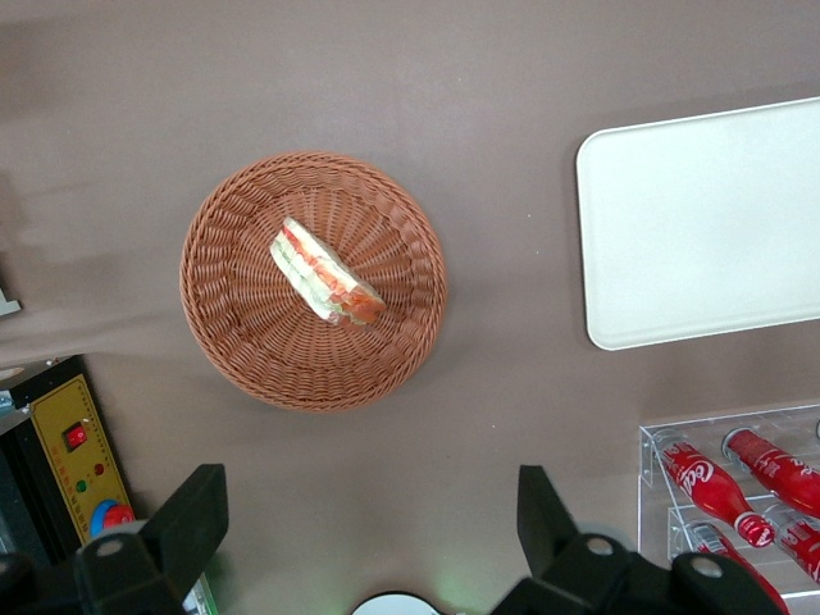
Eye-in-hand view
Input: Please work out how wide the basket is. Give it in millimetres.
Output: 293 millimeters.
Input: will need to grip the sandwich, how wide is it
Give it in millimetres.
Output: 52 millimeters.
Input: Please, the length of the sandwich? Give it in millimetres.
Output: 145 millimeters.
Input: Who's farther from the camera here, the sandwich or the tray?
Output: The tray.
